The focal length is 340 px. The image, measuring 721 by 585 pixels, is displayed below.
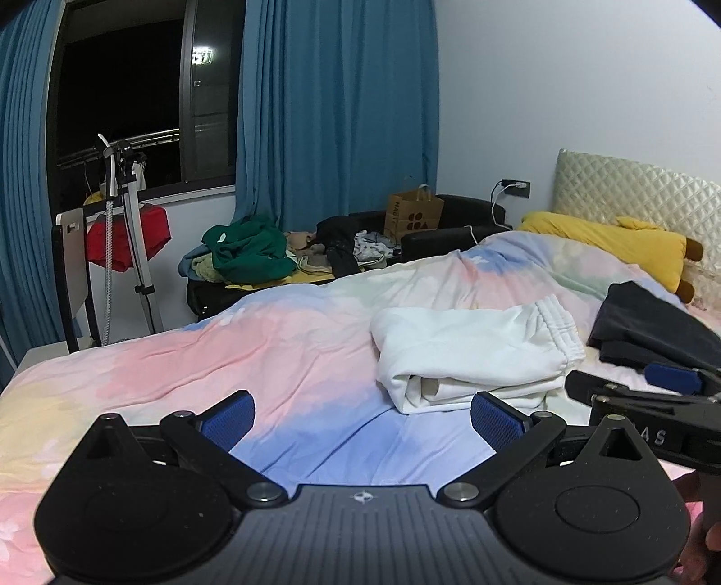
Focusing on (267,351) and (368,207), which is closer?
(267,351)

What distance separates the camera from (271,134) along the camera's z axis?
1791 mm

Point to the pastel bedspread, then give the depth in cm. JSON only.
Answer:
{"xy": [280, 356], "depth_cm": 61.7}

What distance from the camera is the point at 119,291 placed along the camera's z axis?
1.620 m

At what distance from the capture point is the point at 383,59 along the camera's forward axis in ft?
6.418

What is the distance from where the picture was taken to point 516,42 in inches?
57.64

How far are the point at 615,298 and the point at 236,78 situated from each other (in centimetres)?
232.6

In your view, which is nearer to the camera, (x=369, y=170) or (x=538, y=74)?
(x=538, y=74)

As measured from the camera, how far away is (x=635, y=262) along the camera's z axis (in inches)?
40.44

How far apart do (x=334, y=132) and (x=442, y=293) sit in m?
1.656

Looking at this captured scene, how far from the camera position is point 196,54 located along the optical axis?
1518 millimetres

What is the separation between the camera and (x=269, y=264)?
5.091 feet

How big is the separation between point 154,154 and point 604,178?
2.656 m

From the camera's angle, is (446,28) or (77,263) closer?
(77,263)

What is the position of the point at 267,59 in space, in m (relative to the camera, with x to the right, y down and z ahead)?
(-0.548, -1.498, 1.550)

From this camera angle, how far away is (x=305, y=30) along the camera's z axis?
157.4 centimetres

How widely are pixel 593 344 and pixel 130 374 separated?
98.3 cm

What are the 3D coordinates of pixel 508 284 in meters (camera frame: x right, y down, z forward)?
(0.443, -0.085, 0.952)
